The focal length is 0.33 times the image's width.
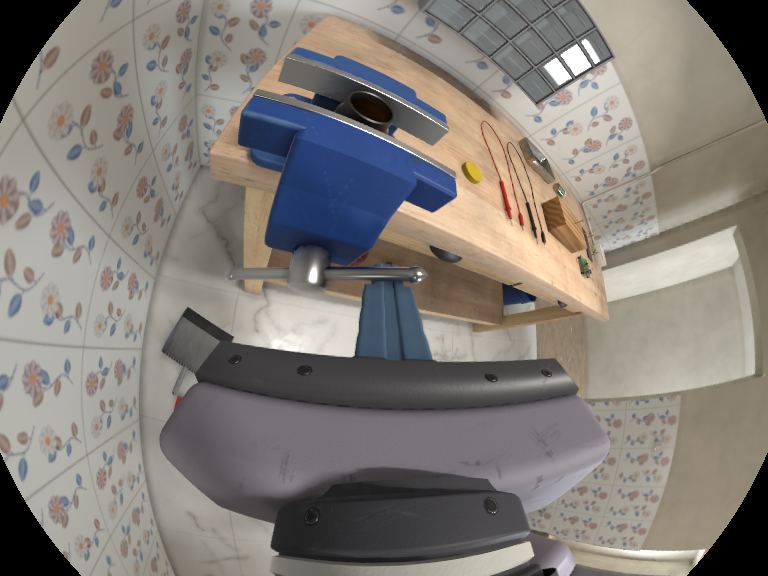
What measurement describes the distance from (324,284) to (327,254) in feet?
0.071

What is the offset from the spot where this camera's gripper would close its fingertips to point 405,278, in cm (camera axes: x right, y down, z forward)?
(1.3, 0.3, -4.8)

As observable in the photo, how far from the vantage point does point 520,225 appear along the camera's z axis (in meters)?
0.464

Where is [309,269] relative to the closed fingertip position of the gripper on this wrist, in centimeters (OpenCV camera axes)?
(-5.0, -0.3, -4.7)

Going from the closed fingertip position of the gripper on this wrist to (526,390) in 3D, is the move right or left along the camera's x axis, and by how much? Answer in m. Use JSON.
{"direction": "right", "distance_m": 0.044}

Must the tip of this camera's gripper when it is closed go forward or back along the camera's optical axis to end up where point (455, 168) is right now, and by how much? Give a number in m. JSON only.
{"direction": "forward", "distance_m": 0.179}

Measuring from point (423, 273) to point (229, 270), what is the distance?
0.506 ft

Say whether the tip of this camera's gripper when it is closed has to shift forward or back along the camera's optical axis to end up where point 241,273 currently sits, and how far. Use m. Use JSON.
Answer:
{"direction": "back", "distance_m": 0.029}

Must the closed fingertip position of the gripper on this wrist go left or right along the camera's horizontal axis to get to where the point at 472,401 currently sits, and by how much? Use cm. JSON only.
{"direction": "right", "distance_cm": 2.4}

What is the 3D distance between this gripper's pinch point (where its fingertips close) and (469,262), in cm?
40.7

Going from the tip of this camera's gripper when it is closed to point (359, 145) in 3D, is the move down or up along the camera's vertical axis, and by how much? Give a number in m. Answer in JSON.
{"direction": "up", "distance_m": 0.069}

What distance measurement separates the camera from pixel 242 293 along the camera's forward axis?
3.110ft

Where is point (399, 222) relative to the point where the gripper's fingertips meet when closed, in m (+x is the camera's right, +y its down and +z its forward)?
(0.019, -0.077, 0.113)

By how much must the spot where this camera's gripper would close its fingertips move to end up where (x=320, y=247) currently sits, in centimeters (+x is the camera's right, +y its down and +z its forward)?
(-4.5, -1.9, -4.0)

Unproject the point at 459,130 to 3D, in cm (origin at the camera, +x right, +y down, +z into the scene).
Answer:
(15.9, -33.2, 44.2)

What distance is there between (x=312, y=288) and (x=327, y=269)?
17 millimetres

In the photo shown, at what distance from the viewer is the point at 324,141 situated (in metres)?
0.112

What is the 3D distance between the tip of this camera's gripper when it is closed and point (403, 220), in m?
0.135

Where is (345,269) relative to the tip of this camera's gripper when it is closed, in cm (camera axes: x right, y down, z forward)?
(-2.7, -0.4, -4.2)

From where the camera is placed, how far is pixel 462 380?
0.234 ft
